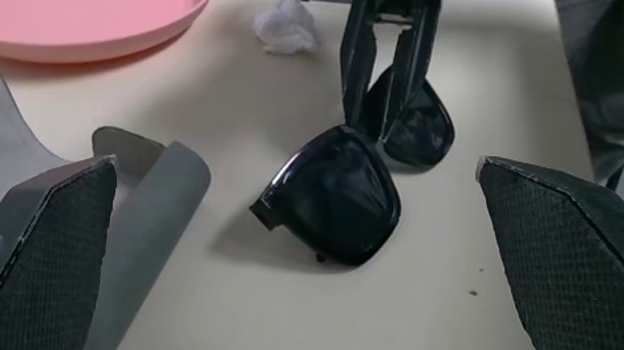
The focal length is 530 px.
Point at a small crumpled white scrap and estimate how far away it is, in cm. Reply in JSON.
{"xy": [287, 24], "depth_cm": 33.2}
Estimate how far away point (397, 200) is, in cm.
22.0
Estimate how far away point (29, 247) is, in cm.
6.7
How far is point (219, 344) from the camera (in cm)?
17.8
